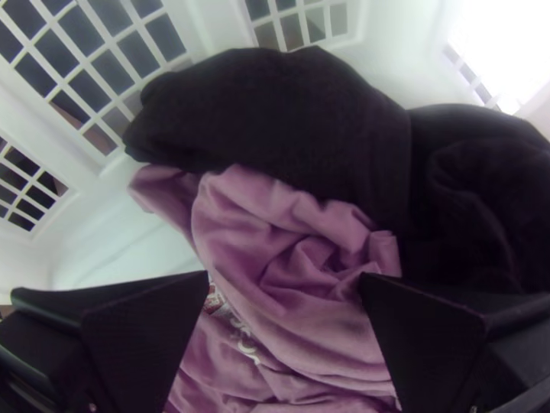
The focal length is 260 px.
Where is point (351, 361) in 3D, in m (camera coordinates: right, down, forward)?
(0.033, 0.068, 0.098)

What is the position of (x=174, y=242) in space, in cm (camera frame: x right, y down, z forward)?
(-7.9, 2.8, 19.6)

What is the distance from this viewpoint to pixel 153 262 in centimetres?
19.6

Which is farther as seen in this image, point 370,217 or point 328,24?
point 328,24

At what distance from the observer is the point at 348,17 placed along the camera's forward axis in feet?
0.565

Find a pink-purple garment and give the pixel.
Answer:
[293, 329]

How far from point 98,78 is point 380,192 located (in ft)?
0.606

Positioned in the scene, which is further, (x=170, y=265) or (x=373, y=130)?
(x=170, y=265)

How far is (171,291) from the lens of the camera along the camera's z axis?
7.7 centimetres

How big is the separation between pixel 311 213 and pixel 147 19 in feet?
0.496

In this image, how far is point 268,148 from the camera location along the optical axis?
0.121 meters

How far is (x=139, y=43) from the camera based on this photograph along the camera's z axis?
12.8 cm

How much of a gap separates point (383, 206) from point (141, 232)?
0.602 feet

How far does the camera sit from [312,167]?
118mm

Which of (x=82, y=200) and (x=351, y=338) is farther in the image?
(x=82, y=200)

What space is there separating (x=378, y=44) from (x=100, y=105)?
0.753ft

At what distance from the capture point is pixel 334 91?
115mm

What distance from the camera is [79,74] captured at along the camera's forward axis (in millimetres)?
119
